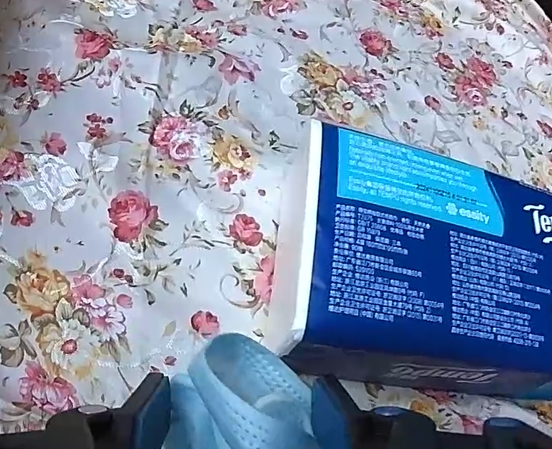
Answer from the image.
How much further away from here is the surface at column 479, row 145 than the surface at column 23, row 216? Answer in metres. 0.096
Looking at this photo, what's the depth of the surface at column 282, row 247? Answer in metres. 0.225
Depth reading at the surface at column 123, row 38? Answer in metres. 0.286
How far away does the surface at column 180, row 436 sit from the point where this was shot? Answer in metres. 0.134
Say the depth of the surface at column 192, row 124. Answer in metres. 0.265
What's the z-distance of the surface at column 367, row 287 from the camera? Answer in metres. 0.182
